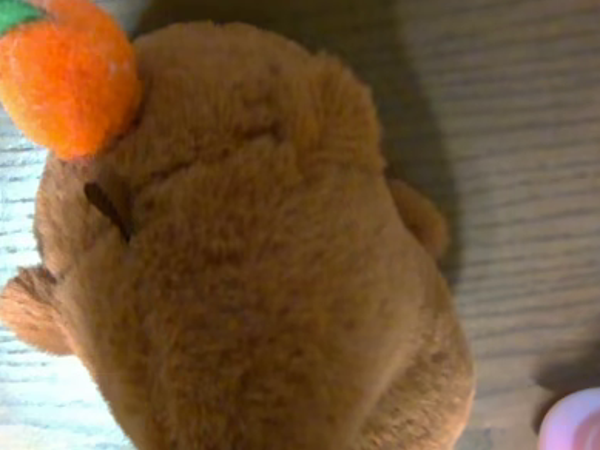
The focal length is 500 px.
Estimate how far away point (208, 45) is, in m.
0.09
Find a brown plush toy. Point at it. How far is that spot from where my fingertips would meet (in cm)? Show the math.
Where the fingertips would meet: pixel (238, 440), depth: about 9.5 cm
Brown plush toy: pixel (238, 290), depth: about 7.4 cm
Ahead = object depth - fingertip depth = 7.4 - 9.5 = -2.1 cm
Right of the fingertips: about 0.0 cm
Down from the fingertips: about -3.0 cm
Distance = sqrt(ahead^2 + right^2 + down^2) = sqrt((-2.1)^2 + 0.0^2 + (-3.0)^2) = 3.7 cm
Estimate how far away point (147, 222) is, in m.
0.08
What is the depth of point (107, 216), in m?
0.08
